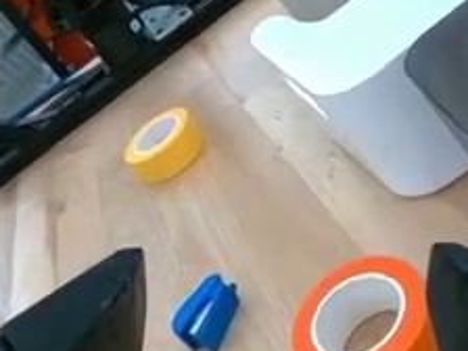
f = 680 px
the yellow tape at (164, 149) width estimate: 6.0 centimetres
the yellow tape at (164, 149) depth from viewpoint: 51.0 centimetres
